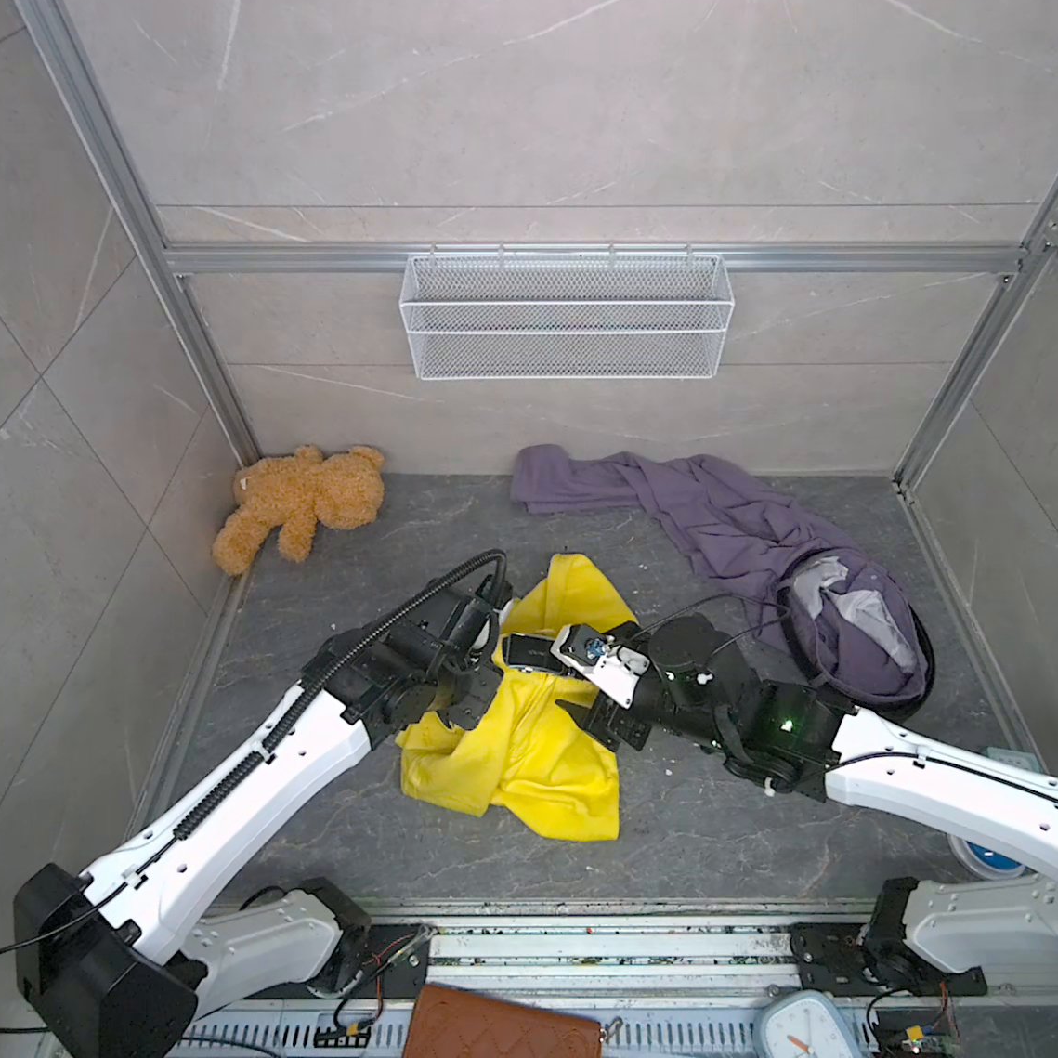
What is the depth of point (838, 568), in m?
1.05
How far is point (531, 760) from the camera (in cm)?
81.8
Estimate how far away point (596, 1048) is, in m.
0.69
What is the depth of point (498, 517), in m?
1.17
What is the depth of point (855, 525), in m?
1.17
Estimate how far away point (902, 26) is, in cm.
74.4
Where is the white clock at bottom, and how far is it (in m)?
(792, 1025), 0.694 m
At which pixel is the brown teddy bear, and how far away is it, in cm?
(292, 494), 107.6 cm
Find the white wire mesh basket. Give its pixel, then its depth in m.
(459, 327), 0.953 m
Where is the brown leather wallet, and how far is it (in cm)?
(447, 1021), 69.5 cm
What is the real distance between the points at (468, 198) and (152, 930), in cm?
84.4
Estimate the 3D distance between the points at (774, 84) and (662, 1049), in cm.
107.1
